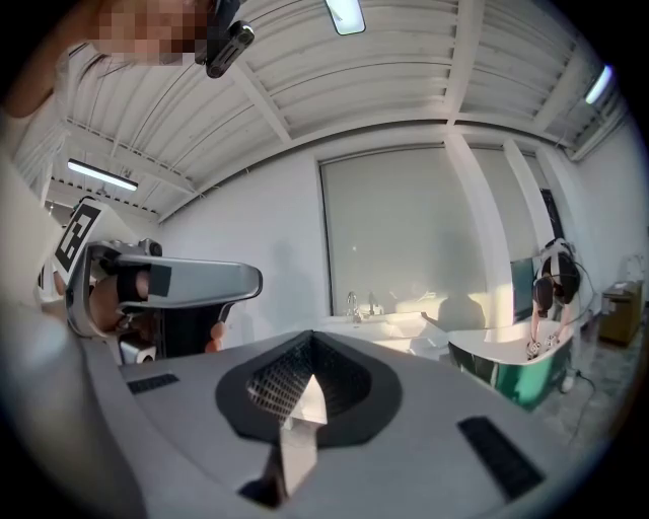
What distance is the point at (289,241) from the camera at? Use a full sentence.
Measured from the camera, the point at (289,241) is 1.400m away.
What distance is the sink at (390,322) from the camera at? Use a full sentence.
Measured from the camera, the sink at (390,322) is 1.003m away.
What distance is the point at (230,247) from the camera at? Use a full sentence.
Measured from the camera, the point at (230,247) is 1.622m away.
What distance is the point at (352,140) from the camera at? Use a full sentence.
Measured from the camera, the point at (352,140) is 1.353m away.
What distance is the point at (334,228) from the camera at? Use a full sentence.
Measured from the camera, the point at (334,228) is 1.452m away.
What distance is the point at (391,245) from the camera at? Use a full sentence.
Measured from the camera, the point at (391,245) is 1.281m away.
